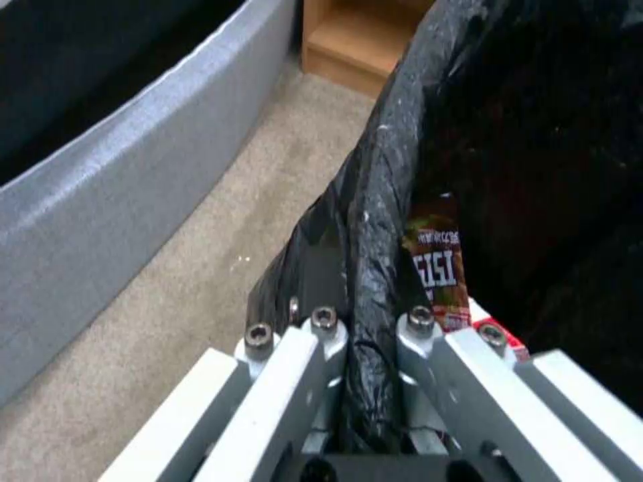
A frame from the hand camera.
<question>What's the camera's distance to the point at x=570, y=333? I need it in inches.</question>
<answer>~8.7 inches</answer>
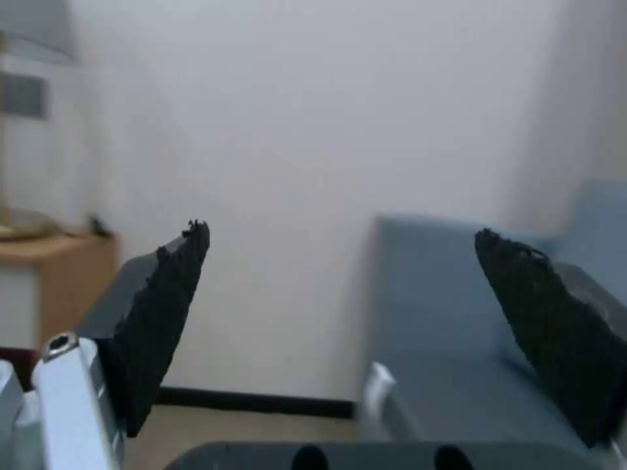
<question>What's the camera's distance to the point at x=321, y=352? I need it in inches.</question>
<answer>~44.0 inches</answer>
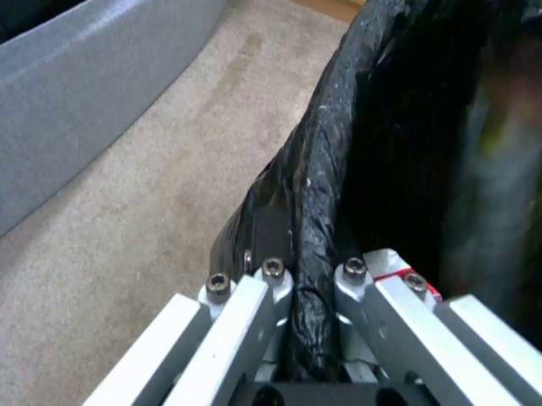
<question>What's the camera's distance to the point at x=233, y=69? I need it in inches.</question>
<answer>~27.2 inches</answer>
